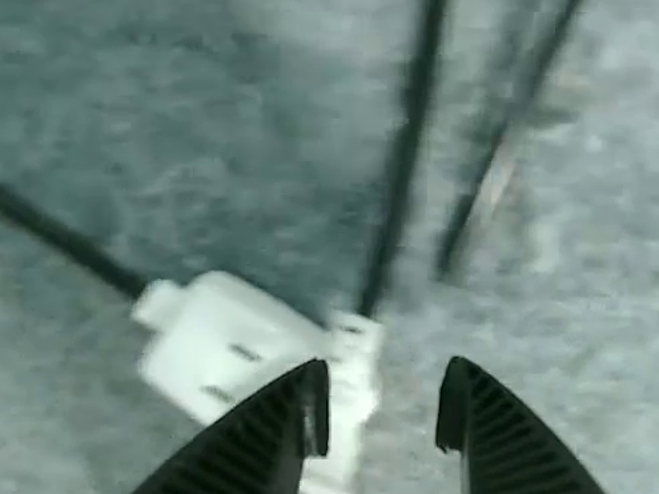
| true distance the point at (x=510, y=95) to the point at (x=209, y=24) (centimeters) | 7 |
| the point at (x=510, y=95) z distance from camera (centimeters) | 13 |
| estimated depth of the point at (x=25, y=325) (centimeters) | 16 |
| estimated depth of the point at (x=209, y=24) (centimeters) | 14 |
